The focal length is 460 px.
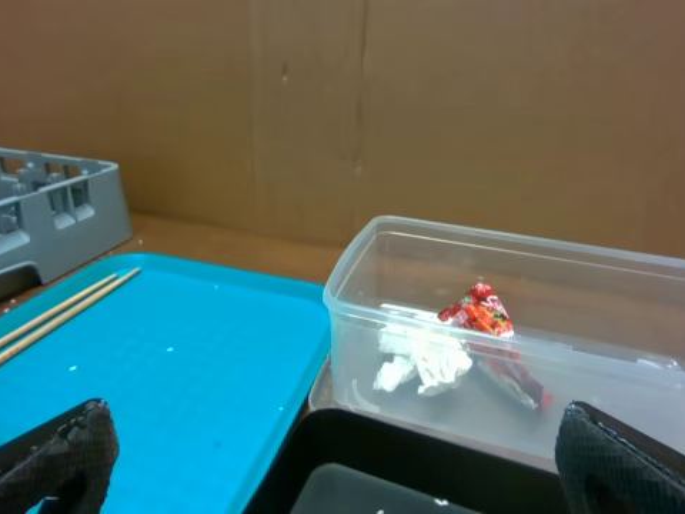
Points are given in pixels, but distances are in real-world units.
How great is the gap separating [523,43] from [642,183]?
0.20 meters

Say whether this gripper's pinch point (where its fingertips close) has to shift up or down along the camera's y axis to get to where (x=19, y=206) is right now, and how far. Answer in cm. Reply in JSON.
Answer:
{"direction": "up", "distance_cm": 8.7}

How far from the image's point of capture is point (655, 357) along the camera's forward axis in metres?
0.43

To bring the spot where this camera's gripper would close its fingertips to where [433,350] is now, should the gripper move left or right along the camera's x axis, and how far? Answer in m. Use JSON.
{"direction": "right", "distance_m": 0.062}

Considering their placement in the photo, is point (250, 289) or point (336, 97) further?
point (336, 97)

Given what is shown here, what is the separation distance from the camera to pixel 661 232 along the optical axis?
53.2 cm

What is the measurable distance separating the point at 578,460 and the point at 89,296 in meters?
0.50

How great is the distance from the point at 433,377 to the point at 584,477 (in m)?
0.23

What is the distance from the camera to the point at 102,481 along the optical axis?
0.296 feet

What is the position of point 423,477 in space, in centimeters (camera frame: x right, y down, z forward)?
(5.1, 14.0, 29.3)

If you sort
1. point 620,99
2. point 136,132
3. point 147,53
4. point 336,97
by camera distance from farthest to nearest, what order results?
point 136,132 → point 147,53 → point 336,97 → point 620,99

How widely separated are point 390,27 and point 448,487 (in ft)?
1.54

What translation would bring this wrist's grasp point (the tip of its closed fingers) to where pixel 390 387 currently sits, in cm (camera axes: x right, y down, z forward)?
(3.6, 5.9, 23.9)

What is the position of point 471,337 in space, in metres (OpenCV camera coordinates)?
(0.080, 0.050, 0.290)

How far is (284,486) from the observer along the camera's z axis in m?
0.28

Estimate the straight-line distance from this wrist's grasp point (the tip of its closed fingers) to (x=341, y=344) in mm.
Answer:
235

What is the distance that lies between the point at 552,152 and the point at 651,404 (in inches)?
13.18

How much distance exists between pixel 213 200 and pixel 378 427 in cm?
49.5

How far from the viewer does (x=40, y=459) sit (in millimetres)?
72

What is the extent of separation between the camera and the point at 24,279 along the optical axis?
1.618 ft

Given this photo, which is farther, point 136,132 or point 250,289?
point 136,132

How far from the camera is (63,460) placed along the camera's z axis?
0.08 m

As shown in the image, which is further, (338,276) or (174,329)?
(174,329)

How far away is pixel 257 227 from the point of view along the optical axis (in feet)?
2.26

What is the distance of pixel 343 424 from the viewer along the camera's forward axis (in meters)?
0.30

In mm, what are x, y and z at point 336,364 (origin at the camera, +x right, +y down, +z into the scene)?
(-5, 79, 341)

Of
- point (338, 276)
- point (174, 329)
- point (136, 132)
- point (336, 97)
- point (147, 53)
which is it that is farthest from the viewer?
point (136, 132)
